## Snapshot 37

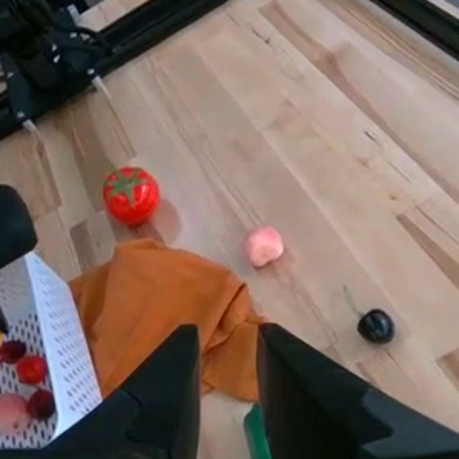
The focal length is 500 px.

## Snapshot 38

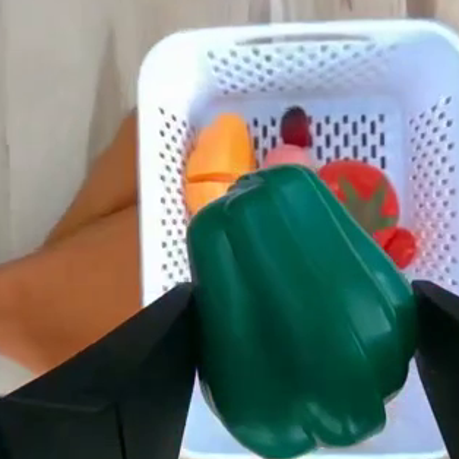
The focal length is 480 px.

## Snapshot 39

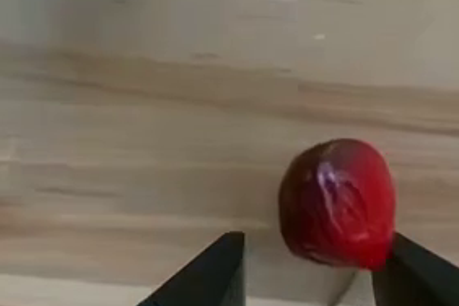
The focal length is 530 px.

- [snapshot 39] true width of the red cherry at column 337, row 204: 2.1 cm.
